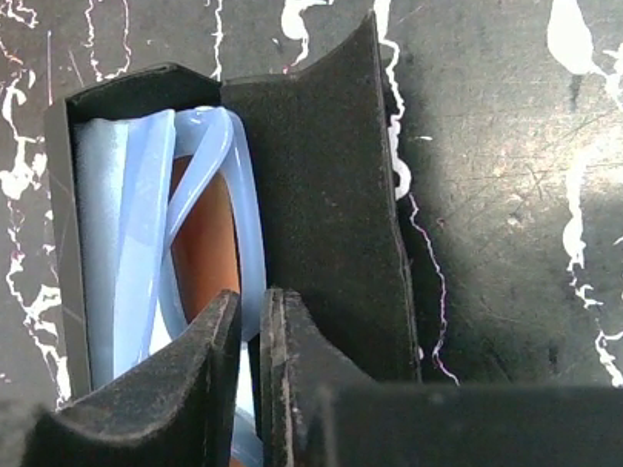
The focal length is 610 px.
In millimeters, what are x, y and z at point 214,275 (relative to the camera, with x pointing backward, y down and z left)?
(-159, 11, 26)

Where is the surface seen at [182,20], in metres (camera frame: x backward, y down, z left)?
(-0.181, -0.064, 0.039)

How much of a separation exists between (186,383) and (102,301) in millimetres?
79

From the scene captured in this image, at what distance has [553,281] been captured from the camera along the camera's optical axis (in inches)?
5.45

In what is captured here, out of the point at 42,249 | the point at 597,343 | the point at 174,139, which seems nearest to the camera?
the point at 597,343

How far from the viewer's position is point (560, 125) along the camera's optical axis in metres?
0.137

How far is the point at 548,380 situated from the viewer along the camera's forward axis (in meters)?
0.139

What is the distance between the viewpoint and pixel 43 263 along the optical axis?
20.7 centimetres

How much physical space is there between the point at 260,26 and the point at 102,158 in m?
0.057

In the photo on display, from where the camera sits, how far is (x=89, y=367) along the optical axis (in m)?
0.154

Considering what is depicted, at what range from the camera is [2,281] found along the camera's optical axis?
21.6 centimetres

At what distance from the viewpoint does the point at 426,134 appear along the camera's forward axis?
0.150 m

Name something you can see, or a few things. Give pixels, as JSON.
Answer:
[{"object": "open black glasses case", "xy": [322, 211]}]

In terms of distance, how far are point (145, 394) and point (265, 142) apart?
3.86 inches

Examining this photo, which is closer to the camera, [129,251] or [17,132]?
[129,251]

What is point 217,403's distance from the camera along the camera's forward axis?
3.79 inches

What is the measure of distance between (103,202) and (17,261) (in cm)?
7.7

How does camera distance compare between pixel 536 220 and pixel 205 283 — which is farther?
pixel 205 283
